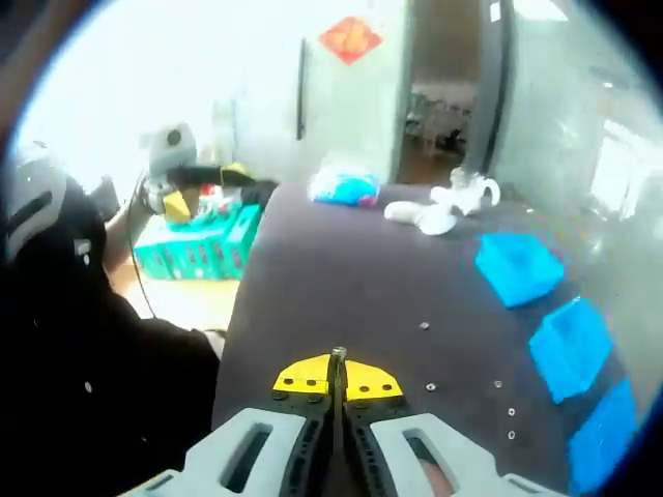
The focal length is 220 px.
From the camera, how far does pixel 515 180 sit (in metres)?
0.503

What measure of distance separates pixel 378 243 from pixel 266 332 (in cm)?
22.0

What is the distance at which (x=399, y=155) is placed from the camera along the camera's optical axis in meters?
1.485

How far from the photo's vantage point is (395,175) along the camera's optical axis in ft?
5.249

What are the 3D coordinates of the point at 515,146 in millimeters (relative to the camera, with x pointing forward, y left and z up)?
(466, -536, 341)

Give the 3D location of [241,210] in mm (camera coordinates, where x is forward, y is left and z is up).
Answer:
(1306, 667, 292)

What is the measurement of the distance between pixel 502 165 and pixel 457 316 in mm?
617

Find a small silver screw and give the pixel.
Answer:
(338, 352)

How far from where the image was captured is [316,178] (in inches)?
17.87

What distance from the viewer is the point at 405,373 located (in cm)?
18.9

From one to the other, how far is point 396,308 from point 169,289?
1.541m

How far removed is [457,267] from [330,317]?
0.215 meters

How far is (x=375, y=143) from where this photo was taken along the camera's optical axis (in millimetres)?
1451

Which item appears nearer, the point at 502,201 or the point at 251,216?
the point at 502,201

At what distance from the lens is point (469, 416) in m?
0.144

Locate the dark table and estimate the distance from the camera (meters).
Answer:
[342, 280], 0.286 meters

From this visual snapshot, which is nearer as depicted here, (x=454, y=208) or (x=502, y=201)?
(x=454, y=208)

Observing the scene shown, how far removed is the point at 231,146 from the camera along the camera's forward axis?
1.423 metres

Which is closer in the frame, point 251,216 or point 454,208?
point 454,208
